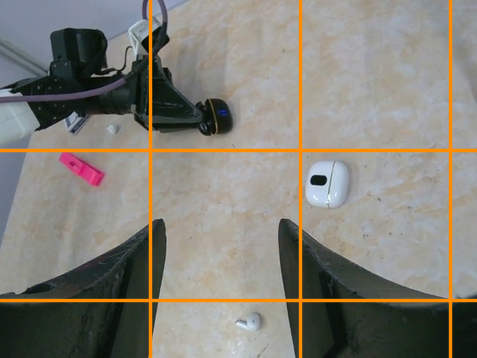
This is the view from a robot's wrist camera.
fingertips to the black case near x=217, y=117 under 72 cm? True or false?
true
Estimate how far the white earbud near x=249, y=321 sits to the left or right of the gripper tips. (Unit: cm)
2.5 cm right
